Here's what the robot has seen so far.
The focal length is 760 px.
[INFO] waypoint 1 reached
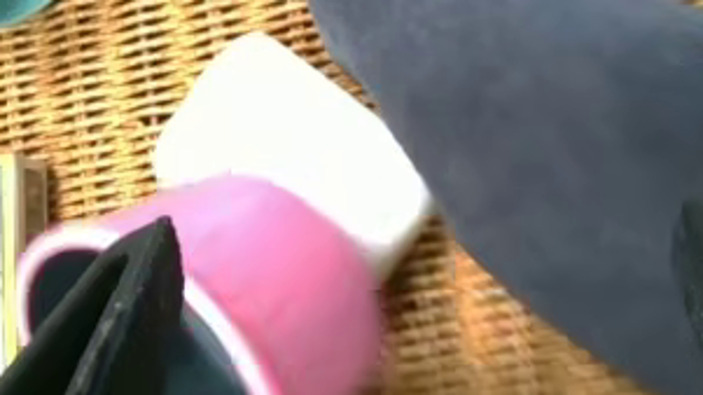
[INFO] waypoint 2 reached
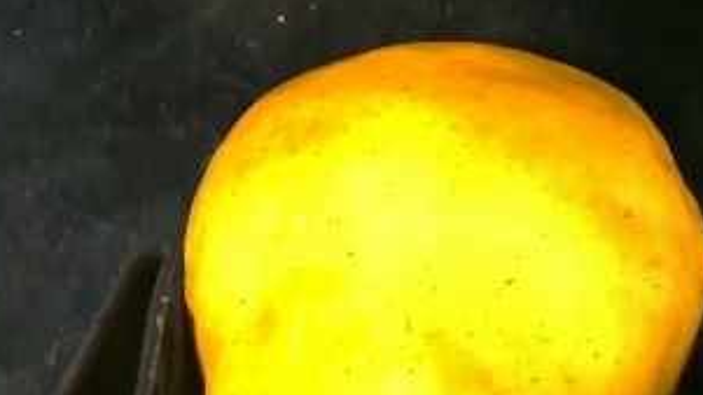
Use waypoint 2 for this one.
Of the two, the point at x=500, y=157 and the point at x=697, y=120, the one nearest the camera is the point at x=500, y=157.
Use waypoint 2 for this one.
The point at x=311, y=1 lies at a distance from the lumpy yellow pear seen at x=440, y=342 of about 0.070 m.
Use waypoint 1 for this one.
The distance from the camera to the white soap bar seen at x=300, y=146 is 0.224 m.
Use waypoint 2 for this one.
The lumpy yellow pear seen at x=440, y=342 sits 0.071 m from the camera.
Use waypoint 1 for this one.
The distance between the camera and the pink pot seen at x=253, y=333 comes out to 0.171 m.
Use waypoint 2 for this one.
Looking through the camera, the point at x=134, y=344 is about 0.093 m away.
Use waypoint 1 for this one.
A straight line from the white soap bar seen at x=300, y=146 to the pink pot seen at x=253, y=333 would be 0.071 m long.
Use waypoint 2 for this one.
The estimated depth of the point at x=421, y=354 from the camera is 0.070 m.
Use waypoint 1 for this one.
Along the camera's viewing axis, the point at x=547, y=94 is 0.185 m out.
